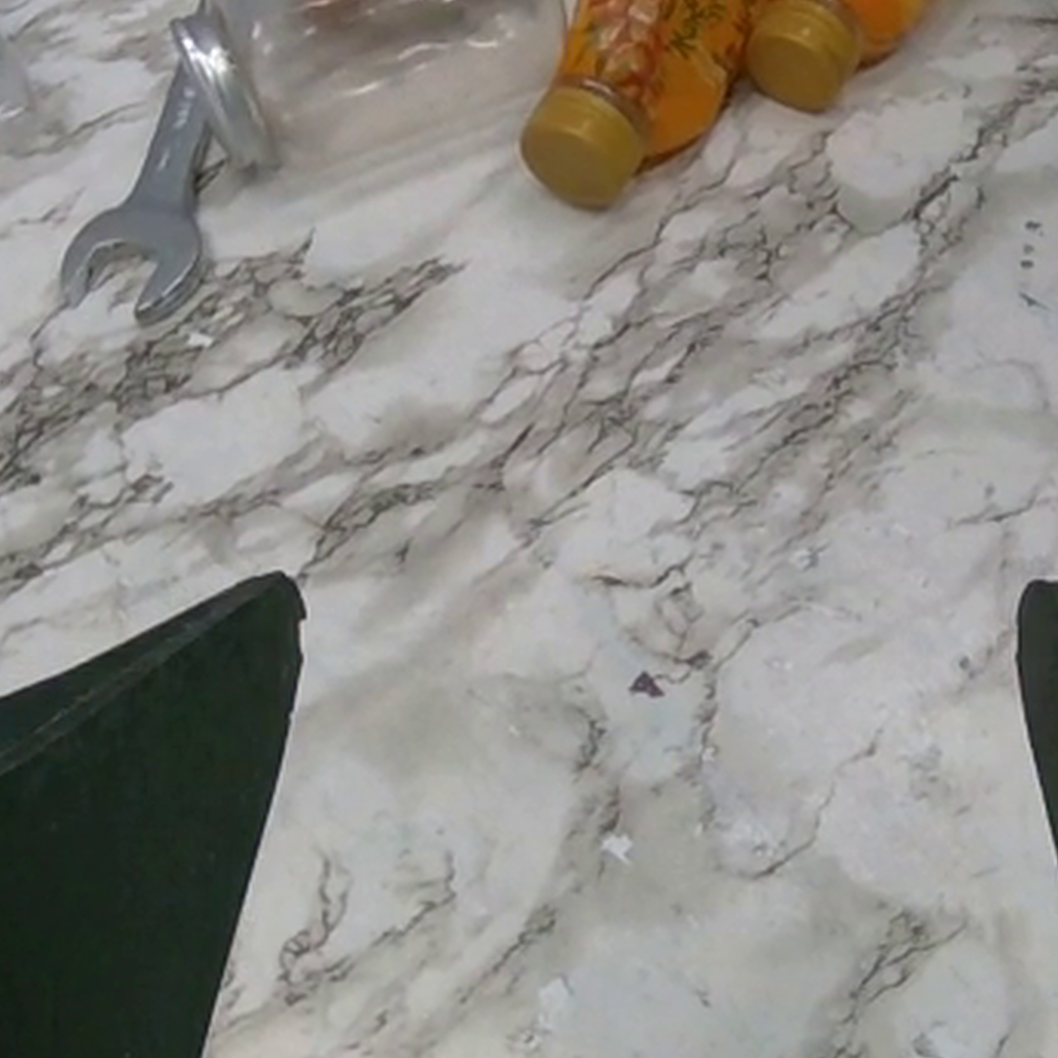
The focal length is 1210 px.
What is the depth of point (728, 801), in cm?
32.8
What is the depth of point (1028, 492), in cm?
38.3
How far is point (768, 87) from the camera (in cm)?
46.7
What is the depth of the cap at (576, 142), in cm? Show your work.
True size ≈ 3.9 cm
Endpoints: (533, 113), (629, 178)
Size in the image = √((629 - 533)² + (178 - 113)²) = 116 px
Depth = focal length × true size / size in the image = 1210 × 3.9 / 116 = 40.7 cm
